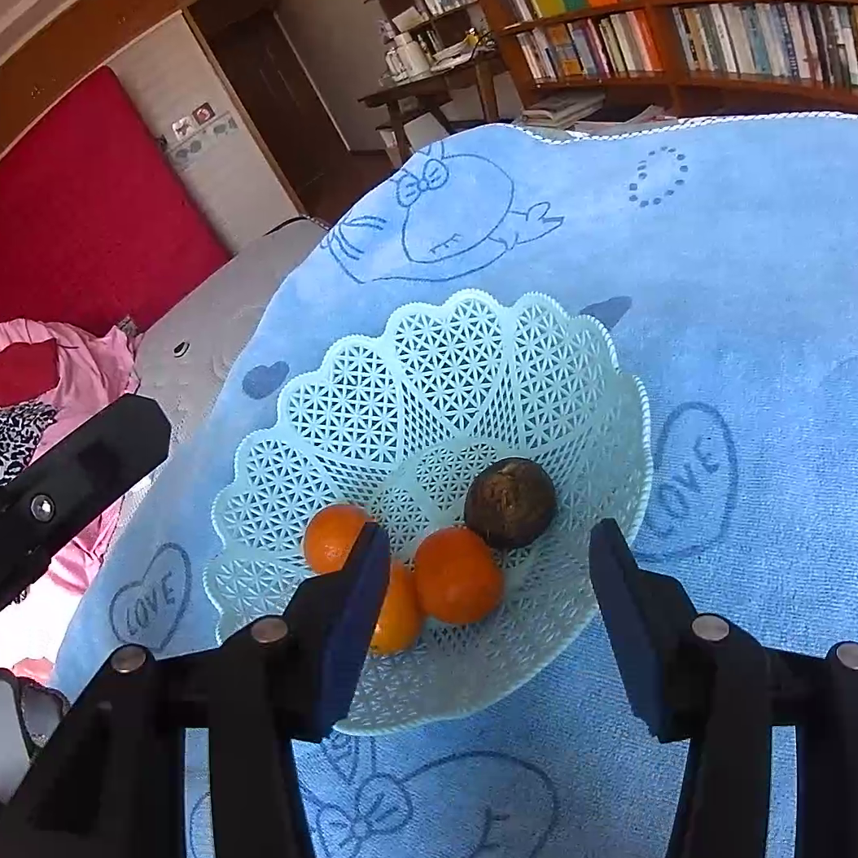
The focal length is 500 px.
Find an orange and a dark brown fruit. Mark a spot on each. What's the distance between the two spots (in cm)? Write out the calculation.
Orange: at (455, 571), depth ≈ 18.3 cm
Dark brown fruit: at (509, 508), depth ≈ 20.5 cm
Difference across the image ≈ 2.9 cm
Depth difference = 20.5 − 18.3 = 2.2 cm
Total distance = √(difference across the image² + depth difference²) = √(2.9² + 2.2²) = 3.6 cm
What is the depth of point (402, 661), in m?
0.18
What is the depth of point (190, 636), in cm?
22.8
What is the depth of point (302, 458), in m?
0.27
